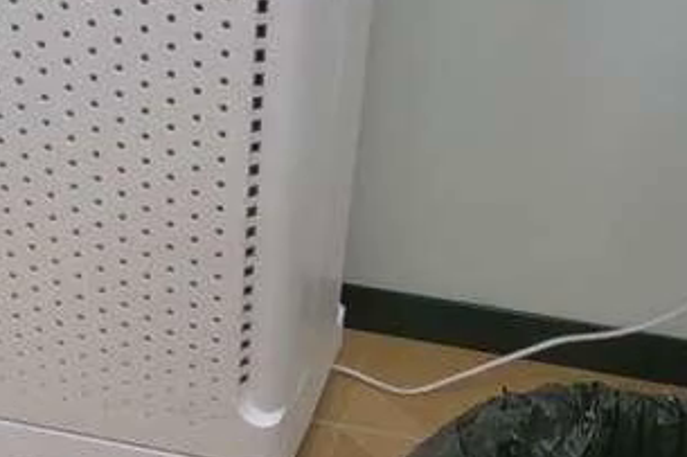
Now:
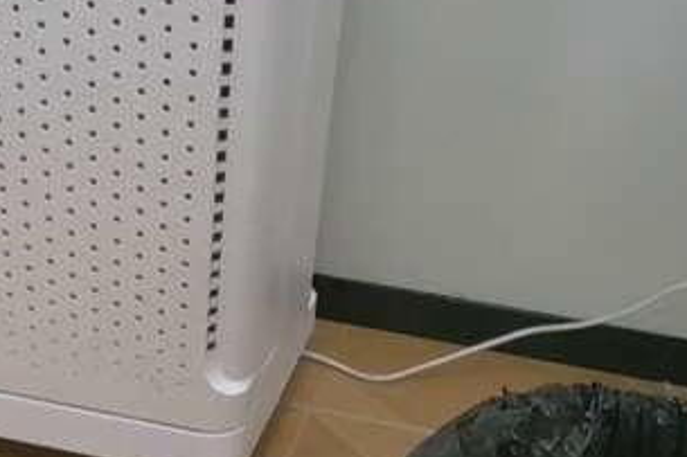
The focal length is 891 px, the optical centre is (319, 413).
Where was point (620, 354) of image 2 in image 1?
[652, 361]
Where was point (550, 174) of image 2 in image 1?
[580, 180]
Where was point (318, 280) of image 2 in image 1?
[347, 290]
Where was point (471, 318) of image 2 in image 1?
[503, 327]
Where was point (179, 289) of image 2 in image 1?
[210, 323]
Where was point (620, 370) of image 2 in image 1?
[652, 377]
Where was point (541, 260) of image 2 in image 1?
[571, 267]
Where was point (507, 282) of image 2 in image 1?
[537, 290]
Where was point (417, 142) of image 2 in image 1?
[444, 150]
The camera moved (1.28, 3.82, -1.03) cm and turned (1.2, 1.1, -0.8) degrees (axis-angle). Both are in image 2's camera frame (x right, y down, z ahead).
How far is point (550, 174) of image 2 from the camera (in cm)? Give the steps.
In image 1: (580, 180)
Lens distortion: small
Without the rotation = (580, 180) rotated by (-1.2, -1.1, 0.8) degrees = (563, 205)
Shift in y = 205 - 174 = 31 px
Pixels from centre = 205 - 413 = -208 px
Depth = (focal length * move down - pixels from centre * move ahead) / shift = (891 * 3.82 - (-208) * (-1.03)) / 31 = (3403.62 - 214.24) / 31 = 3189.38 / 31 = 102.9 cm
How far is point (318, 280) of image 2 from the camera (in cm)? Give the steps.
In image 1: (347, 290)
Lens distortion: small
Without the rotation = (347, 290) rotated by (-1.2, -1.1, 0.8) degrees = (331, 309)
Shift in y = 309 - 280 = 29 px
Pixels from centre = 309 - 413 = -104 px
Depth = (focal length * move down - pixels from centre * move ahead) / shift = (891 * 3.82 - (-104) * (-1.03)) / 29 = (3403.62 - 107.12) / 29 = 3296.5 / 29 = 113.7 cm
